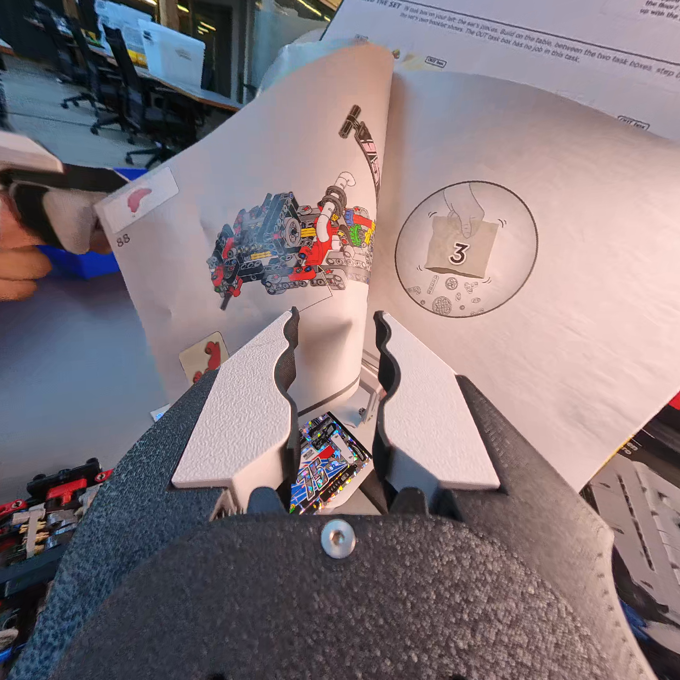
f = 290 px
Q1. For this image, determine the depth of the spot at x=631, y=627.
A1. 22.7 cm

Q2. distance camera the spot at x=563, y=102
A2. 16.3 cm

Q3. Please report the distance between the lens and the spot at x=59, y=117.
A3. 354.3 cm

